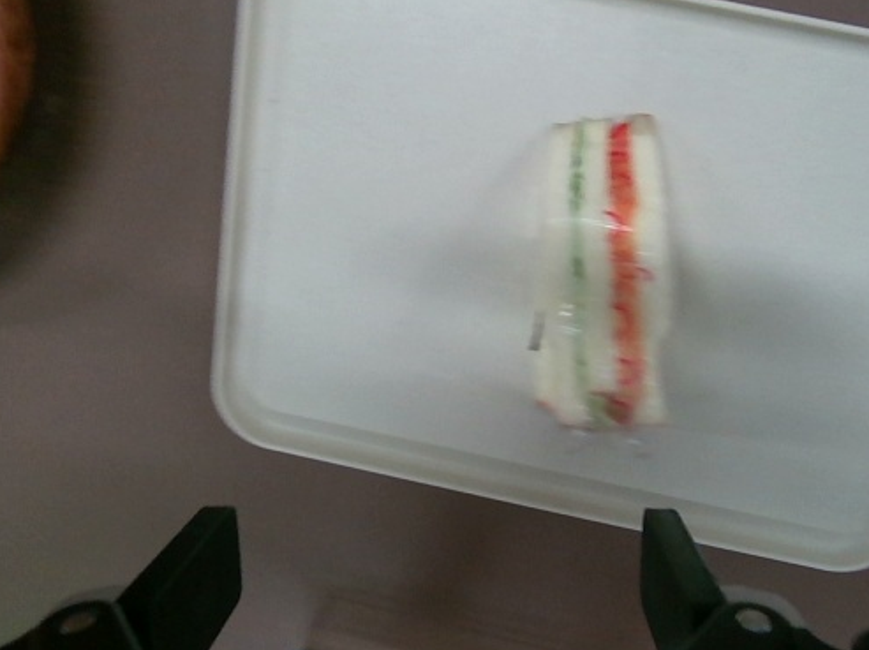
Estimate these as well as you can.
<question>Please report the up or down distance, in the wrist camera image, between the gripper's pointing line and the sandwich. A rough figure will do. Reply in plain English.</question>
<answer>Around 0.04 meters up, I think.</answer>
<question>Relative to the hand, does the sandwich fall on the left or right? Reply in plain English.</question>
<answer>Looks like right.</answer>
<question>What is the remaining forward travel for the fingers to reach the sandwich? A rough figure will do. Reply in plain English.</question>
<answer>0.14 meters.</answer>
